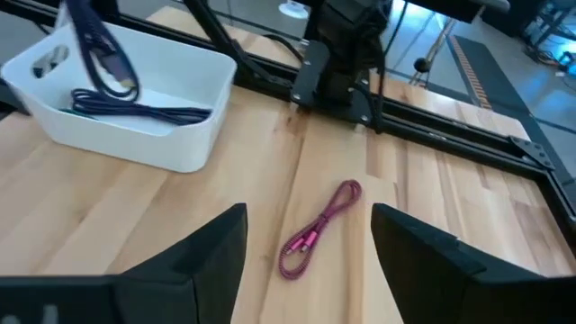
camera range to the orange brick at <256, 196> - not in this picture
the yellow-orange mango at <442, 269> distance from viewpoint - can't see any yellow-orange mango
